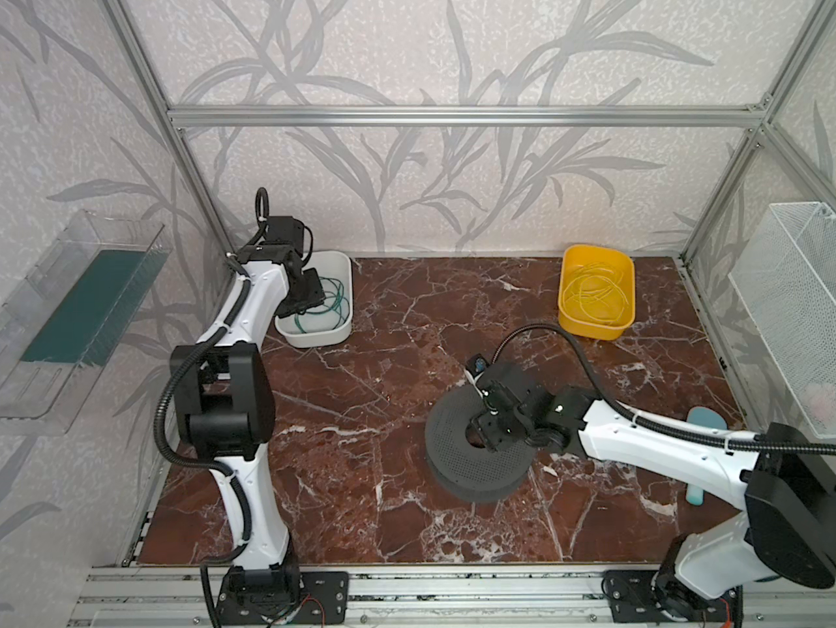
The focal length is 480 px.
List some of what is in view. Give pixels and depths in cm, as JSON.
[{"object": "yellow plastic bin", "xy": [596, 296], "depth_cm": 113.4}, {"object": "yellow cable coil", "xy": [599, 292], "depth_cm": 113.5}]
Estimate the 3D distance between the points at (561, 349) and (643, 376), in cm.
17.8
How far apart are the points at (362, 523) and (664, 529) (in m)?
0.520
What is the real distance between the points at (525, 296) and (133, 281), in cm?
80.2
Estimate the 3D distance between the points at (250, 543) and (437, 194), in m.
0.807
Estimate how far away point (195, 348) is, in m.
0.541
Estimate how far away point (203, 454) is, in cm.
55.6
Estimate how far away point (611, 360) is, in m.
1.045
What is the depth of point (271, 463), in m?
0.897
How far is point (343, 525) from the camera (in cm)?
82.6
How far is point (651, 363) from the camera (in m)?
1.035
